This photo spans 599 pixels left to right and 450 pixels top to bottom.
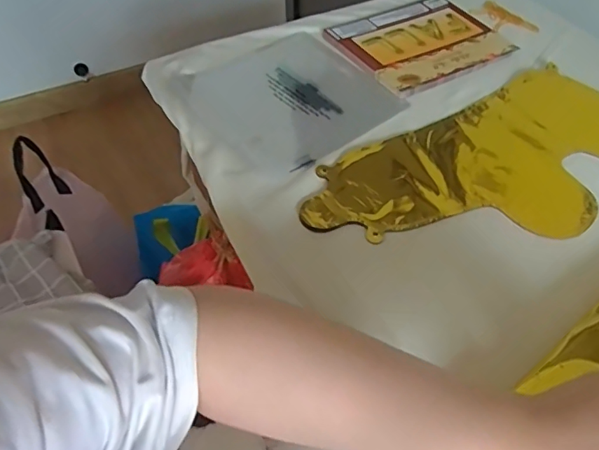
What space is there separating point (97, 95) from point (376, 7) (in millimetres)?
1399

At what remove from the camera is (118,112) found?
6.332 ft

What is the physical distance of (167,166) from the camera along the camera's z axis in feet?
7.079

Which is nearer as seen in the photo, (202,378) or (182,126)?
(202,378)

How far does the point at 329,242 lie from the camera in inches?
17.96

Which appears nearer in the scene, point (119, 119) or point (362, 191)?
point (362, 191)

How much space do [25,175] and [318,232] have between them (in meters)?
0.896

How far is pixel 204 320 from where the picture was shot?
1.046 feet

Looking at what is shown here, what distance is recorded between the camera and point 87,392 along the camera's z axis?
26.6 centimetres

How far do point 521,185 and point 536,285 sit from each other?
0.121 meters

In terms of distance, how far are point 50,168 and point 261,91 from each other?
736mm

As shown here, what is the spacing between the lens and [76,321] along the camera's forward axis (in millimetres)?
303

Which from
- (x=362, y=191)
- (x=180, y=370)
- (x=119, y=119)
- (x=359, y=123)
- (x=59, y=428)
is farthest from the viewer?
(x=119, y=119)

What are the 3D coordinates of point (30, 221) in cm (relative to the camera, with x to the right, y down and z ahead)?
(-57.7, -0.8, 114.9)

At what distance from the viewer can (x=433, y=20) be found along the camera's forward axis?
0.705 meters

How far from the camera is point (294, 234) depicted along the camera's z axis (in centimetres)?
45.8

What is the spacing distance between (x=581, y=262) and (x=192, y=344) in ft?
1.113

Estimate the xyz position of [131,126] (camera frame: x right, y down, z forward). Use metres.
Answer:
(-0.629, -0.371, 1.993)

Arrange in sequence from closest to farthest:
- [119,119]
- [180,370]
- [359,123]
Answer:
1. [180,370]
2. [359,123]
3. [119,119]

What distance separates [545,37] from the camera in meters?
0.691

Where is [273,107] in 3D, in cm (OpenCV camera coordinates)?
(-2.8, -13.3, 58.6)

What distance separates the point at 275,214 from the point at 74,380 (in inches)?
9.92

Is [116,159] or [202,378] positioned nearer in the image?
[202,378]
